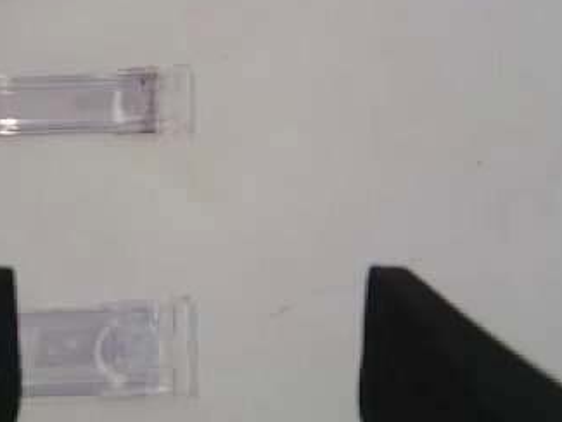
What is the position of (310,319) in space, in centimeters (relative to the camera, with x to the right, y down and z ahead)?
(1.1, 4.3, 34.5)

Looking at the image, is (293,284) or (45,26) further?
(45,26)

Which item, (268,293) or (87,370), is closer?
(87,370)

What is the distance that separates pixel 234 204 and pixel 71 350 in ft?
0.307

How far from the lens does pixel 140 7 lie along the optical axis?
43.3cm

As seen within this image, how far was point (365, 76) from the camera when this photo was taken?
0.415 m

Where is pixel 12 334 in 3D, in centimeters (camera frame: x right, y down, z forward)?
(-3.8, 1.7, 11.7)

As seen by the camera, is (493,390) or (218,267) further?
(218,267)

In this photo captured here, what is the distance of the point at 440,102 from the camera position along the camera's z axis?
0.409 m

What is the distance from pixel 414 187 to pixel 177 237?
0.107 m

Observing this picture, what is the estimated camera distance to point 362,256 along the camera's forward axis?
14.24 inches

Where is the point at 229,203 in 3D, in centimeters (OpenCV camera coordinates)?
(-2.3, -0.3, 37.2)

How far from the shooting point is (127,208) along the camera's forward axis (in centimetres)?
36.8

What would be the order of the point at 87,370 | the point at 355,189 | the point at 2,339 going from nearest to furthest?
the point at 2,339
the point at 87,370
the point at 355,189

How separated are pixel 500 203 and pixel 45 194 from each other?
199 millimetres

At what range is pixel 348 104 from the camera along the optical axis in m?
0.405

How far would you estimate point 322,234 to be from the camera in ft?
1.203

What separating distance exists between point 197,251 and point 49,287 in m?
0.064

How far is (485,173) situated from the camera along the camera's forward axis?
0.388 m

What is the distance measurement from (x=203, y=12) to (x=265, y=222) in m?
0.131

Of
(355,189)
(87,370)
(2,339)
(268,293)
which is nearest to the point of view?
(2,339)

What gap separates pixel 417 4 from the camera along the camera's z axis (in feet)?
1.456

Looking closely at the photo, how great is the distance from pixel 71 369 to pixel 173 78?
0.153m
